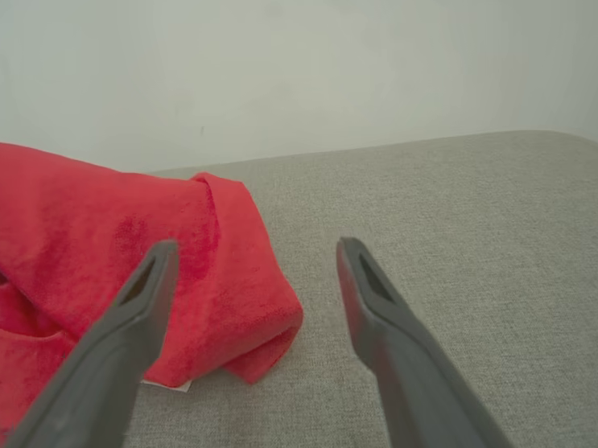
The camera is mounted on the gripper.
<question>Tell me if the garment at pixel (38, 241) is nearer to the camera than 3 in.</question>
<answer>No.</answer>
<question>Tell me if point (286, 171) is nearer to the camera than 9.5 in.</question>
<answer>No.</answer>
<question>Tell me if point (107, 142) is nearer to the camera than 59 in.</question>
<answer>Yes.</answer>
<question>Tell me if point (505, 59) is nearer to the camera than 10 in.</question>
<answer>No.</answer>
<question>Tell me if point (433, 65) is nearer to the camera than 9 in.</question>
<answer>No.</answer>
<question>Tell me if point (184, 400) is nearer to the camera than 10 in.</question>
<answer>Yes.</answer>
